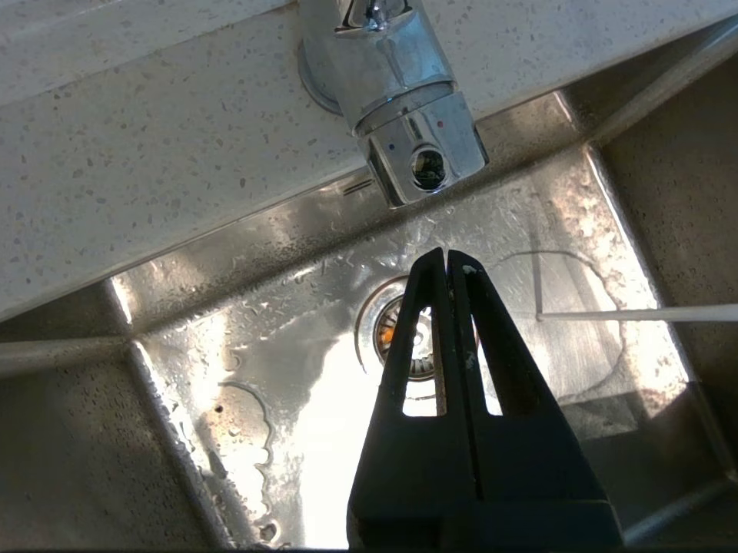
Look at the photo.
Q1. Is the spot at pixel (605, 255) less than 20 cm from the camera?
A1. no

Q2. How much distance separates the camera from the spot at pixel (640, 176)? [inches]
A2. 14.8 in

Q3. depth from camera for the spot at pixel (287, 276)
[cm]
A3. 40.0 cm

